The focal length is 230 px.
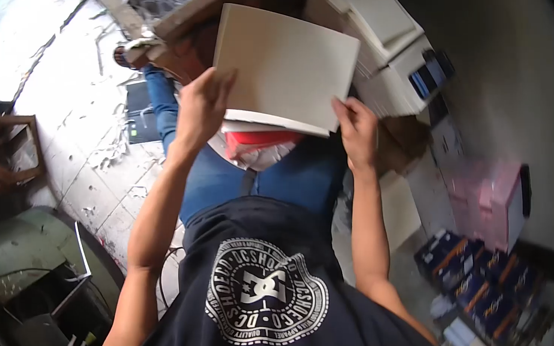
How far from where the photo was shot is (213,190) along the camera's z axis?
519 millimetres

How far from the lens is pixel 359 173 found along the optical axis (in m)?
0.367

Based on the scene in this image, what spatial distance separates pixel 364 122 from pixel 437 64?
1.421ft

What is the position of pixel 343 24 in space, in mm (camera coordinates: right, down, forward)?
(202, -427, 539)

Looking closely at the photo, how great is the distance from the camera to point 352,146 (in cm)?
34.6

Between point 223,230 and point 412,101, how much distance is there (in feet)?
1.973

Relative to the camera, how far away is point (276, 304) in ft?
0.869

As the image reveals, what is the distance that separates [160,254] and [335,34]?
453 millimetres

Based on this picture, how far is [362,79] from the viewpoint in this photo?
28.04 inches

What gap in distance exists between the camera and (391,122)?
1142mm

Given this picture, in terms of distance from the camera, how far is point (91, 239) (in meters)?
0.991

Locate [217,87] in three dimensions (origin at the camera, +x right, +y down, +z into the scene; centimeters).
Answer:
(-8.3, -12.5, 30.5)

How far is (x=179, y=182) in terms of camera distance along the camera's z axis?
30.9 cm

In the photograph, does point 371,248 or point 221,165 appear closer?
point 371,248

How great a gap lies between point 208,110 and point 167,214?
16.6 centimetres

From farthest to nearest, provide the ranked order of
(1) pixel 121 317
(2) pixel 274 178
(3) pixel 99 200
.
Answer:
1. (3) pixel 99 200
2. (2) pixel 274 178
3. (1) pixel 121 317

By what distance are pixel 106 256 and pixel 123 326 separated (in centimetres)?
110.6

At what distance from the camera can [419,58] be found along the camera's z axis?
51.4 cm

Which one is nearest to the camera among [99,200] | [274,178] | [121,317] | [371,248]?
[121,317]

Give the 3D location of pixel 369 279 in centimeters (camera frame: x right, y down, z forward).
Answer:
(18.1, 19.7, 37.4)

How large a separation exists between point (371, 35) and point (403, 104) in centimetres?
22.9

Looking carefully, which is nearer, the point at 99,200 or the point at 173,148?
the point at 173,148

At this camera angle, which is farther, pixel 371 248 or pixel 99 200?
pixel 99 200
